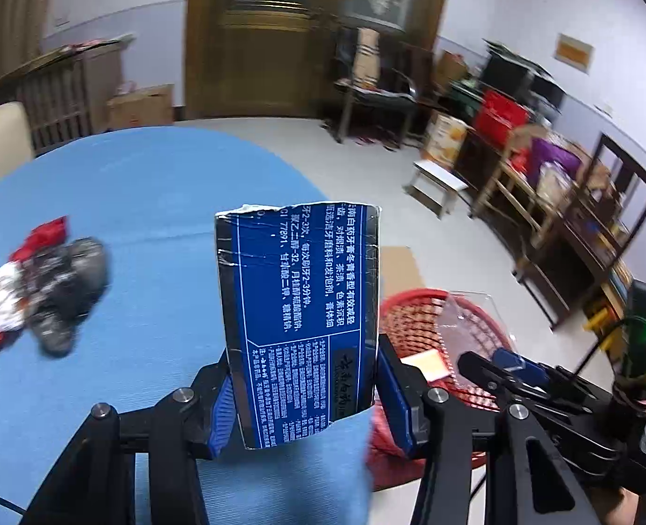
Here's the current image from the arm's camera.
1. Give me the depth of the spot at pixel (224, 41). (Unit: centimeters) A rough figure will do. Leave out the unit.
172
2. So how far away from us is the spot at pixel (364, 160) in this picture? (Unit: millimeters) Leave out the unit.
1959
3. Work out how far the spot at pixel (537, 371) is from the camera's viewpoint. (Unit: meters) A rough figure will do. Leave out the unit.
0.16
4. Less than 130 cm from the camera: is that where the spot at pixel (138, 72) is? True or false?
False
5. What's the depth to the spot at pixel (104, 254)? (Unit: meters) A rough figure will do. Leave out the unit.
0.23
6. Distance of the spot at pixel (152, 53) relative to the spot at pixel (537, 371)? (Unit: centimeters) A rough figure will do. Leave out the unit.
273
